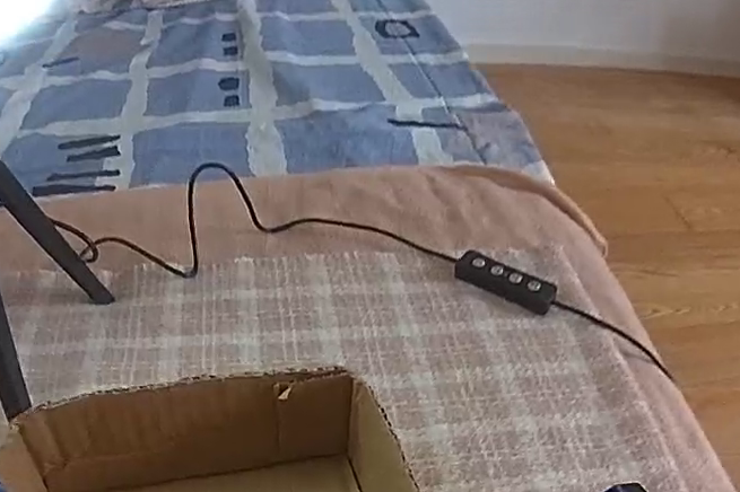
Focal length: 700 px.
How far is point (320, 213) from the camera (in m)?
0.524
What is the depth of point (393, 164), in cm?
60.6
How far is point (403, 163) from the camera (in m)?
0.611
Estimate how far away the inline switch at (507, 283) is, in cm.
46.5
